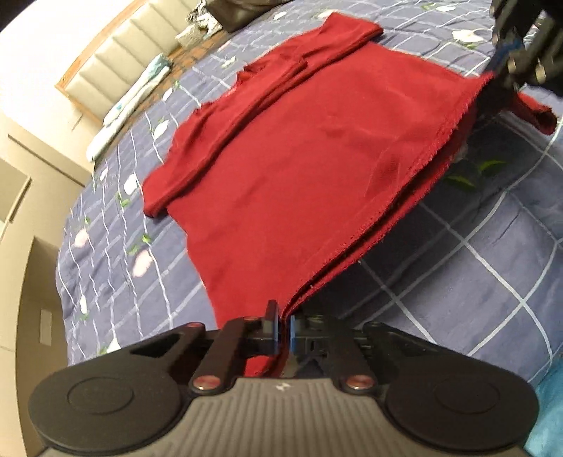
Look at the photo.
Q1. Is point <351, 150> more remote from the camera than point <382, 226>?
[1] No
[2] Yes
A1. 2

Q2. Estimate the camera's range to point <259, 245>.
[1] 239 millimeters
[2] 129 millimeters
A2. 1

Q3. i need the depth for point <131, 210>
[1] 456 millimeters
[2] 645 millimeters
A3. 1

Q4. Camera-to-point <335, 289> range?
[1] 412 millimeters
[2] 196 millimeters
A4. 2

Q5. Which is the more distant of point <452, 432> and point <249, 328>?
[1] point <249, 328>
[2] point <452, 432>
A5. 1

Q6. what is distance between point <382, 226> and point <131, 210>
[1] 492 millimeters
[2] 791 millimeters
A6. 1

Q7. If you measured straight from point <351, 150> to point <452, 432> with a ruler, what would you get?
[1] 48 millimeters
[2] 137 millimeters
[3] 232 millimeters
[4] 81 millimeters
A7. 3

